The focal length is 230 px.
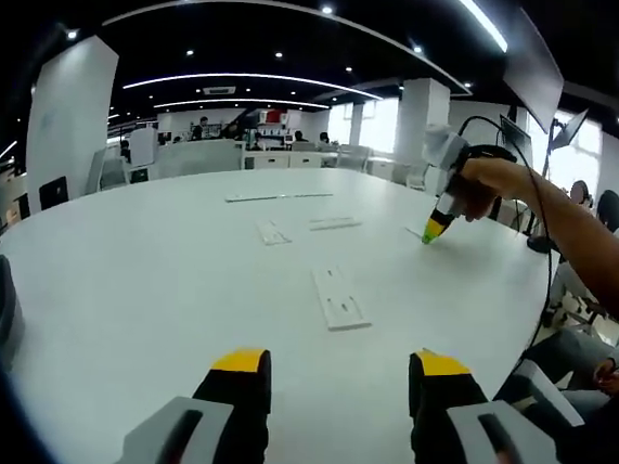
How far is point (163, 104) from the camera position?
5152mm

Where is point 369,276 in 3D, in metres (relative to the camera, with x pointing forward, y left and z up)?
(0.262, -0.070, -0.053)

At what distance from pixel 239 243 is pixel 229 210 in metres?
0.17

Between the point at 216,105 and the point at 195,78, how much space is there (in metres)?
1.79

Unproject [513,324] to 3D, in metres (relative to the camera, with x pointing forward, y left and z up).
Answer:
(0.164, -0.225, -0.102)

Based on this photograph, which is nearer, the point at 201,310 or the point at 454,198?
the point at 201,310

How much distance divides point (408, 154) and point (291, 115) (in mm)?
3645

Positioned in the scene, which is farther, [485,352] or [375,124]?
[375,124]

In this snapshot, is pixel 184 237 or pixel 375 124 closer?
pixel 184 237

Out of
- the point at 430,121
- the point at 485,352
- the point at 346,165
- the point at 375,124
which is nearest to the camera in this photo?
the point at 485,352

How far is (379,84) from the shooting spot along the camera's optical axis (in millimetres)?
4586

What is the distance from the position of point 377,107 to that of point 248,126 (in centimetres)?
358.8

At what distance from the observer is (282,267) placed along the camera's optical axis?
0.903 ft

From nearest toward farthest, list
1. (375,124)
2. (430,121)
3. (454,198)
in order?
1. (454,198)
2. (430,121)
3. (375,124)

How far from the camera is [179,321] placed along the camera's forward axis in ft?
0.57

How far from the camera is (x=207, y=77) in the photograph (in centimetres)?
432.4

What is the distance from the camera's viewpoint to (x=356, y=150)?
2.82 metres

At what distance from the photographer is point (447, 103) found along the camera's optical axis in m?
3.58

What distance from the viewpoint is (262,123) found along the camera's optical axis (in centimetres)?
588.6

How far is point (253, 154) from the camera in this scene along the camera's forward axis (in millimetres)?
2436

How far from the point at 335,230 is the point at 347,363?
0.883 ft

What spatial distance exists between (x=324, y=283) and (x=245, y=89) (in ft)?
23.59

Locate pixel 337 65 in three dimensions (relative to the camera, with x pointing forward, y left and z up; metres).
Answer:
(4.016, -0.493, 3.641)
